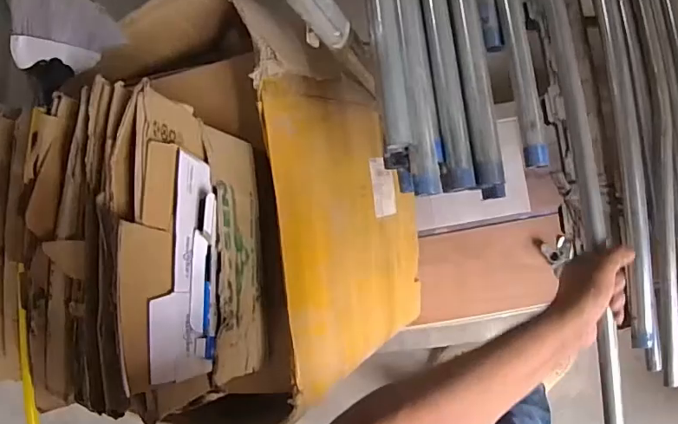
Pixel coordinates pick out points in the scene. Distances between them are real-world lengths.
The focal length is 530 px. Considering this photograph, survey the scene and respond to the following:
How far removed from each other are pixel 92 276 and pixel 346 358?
46.9 cm

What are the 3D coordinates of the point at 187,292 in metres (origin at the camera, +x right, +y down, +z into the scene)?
(-0.169, 0.088, 0.568)

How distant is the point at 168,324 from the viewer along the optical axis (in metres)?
0.520

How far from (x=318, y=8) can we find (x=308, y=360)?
1.600 ft

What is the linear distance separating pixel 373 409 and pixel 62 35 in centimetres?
56.1

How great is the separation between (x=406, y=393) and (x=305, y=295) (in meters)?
0.382

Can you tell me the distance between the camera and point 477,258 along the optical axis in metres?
1.121

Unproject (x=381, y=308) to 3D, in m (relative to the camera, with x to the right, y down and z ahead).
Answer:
(0.075, 0.173, 0.951)

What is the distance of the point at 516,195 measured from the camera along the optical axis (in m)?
1.099

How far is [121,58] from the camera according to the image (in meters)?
0.789

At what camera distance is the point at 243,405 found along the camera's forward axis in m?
1.082

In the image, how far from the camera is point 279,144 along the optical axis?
77.0cm

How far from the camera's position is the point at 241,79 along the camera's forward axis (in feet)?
2.794

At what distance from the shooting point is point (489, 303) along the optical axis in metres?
1.101

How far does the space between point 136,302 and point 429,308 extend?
78.4cm

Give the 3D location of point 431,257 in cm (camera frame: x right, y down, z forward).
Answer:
(20.3, 10.1, 116.2)

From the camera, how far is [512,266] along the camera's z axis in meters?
1.081
